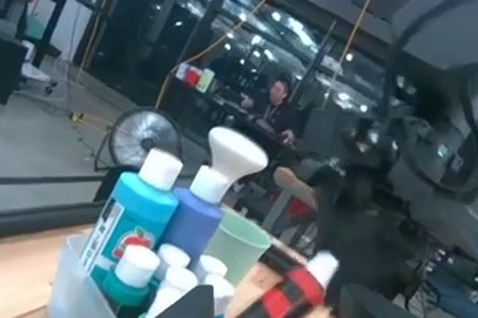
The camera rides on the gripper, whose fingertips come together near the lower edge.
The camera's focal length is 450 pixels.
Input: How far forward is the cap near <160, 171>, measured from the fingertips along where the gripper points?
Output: Approximately 23.3 centimeters.
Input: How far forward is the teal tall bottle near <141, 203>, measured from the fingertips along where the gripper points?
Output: Approximately 21.8 centimeters.
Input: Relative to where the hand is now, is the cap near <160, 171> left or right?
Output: Confirmed: left.
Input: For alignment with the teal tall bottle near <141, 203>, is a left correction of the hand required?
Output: Yep
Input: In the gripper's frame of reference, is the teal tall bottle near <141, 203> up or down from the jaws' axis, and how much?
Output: Shift 4.1 centimeters down.
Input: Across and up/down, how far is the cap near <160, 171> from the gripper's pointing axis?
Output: Shift 7.4 centimeters left and 2.1 centimeters down.
